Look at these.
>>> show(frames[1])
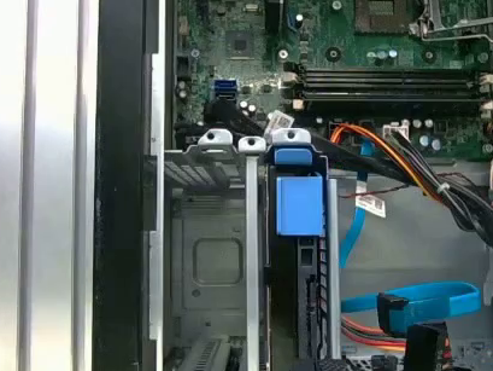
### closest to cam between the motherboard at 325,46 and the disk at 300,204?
The disk

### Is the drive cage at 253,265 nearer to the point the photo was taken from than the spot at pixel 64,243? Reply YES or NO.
YES

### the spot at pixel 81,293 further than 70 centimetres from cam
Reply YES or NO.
NO

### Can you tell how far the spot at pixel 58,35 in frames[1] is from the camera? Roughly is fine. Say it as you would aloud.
Thirty-nine centimetres

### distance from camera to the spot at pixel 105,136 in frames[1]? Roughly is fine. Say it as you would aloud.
Twenty centimetres

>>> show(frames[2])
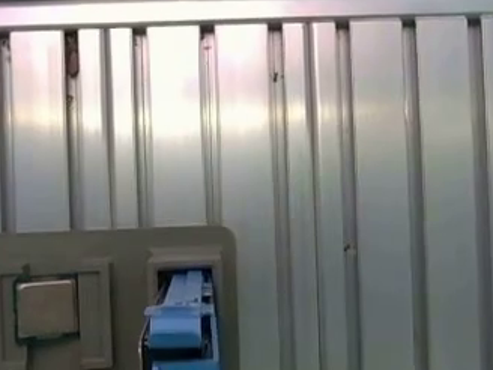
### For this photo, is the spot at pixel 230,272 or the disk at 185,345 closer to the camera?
The disk at 185,345

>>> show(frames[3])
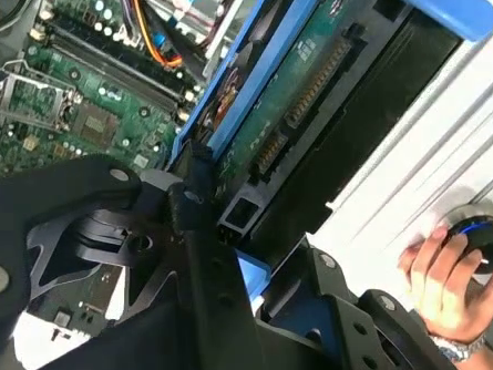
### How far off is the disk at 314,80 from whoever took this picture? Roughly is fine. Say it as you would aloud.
Twelve centimetres

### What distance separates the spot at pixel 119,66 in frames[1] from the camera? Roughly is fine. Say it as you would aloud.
Twenty-one centimetres

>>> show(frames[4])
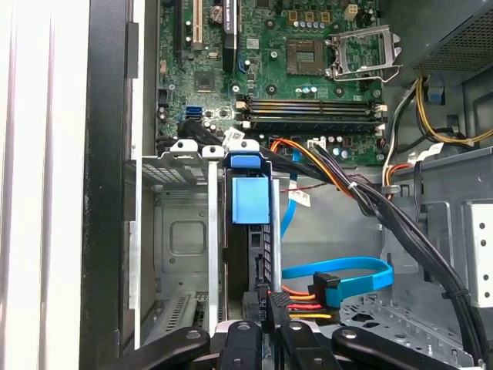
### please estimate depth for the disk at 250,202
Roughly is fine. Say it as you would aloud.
Seventeen centimetres

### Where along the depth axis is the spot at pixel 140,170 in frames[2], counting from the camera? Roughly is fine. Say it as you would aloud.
Thirty-five centimetres

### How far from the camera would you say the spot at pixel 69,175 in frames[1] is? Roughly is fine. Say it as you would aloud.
Thirty-eight centimetres

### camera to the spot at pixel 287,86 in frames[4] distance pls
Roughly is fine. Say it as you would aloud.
Thirty-three centimetres

